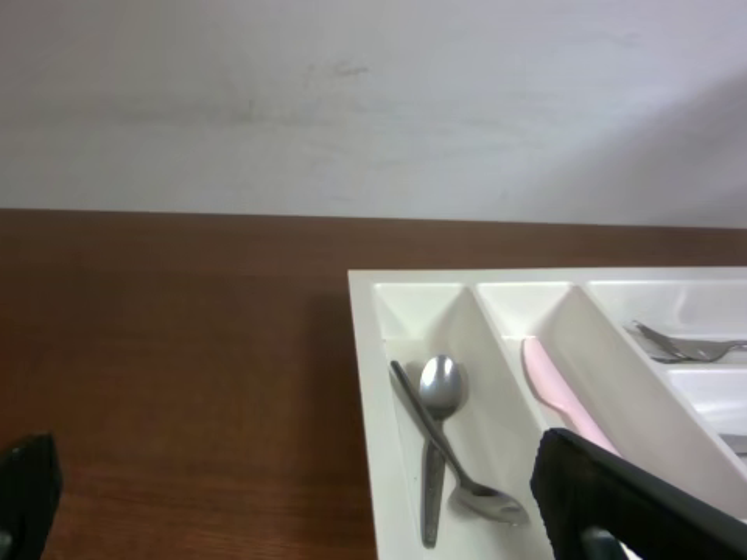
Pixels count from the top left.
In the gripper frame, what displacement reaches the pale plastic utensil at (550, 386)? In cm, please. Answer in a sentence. It's 17.3 centimetres to the right, 14.8 centimetres down and 21.2 centimetres forward in the gripper's frame.
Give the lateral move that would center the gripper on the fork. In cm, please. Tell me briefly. Maybe 29.7 centimetres to the right.
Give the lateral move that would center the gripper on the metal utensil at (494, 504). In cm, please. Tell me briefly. Maybe 10.6 centimetres to the right.
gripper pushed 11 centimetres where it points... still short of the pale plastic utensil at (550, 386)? yes
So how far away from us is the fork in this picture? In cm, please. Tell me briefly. It's roughly 38.0 centimetres from the lens.
